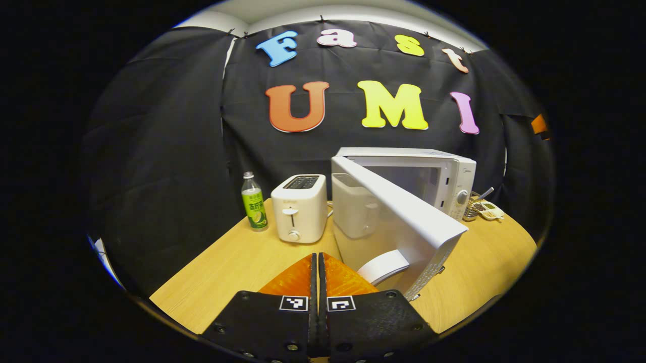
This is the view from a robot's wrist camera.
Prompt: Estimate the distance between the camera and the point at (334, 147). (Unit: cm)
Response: 68.3 centimeters from the camera.

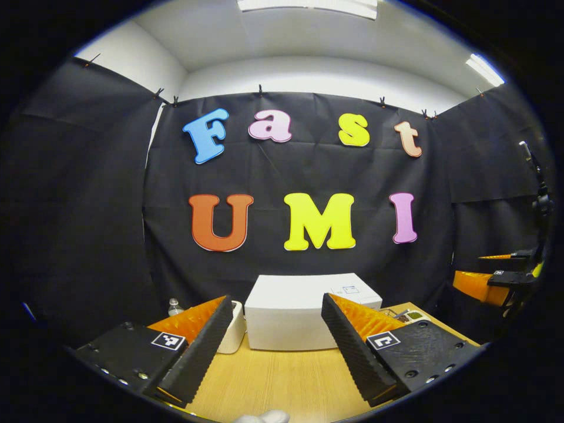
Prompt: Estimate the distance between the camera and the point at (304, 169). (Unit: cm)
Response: 84.2 centimeters from the camera.

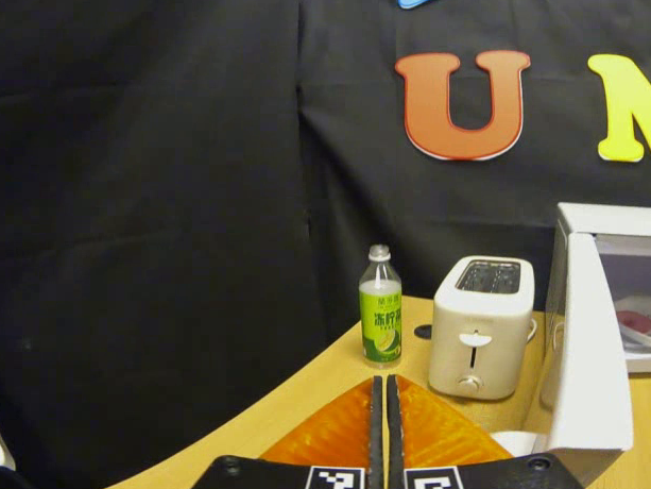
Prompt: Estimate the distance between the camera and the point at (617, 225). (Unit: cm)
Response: 29.3 centimeters from the camera.

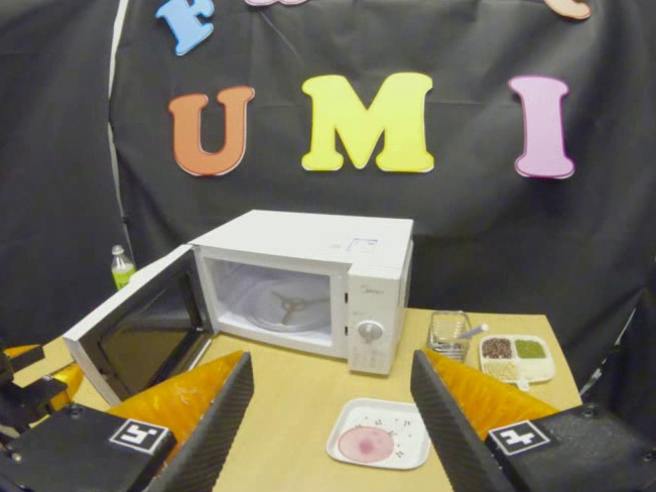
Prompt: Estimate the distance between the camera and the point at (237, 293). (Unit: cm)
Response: 73.6 centimeters from the camera.

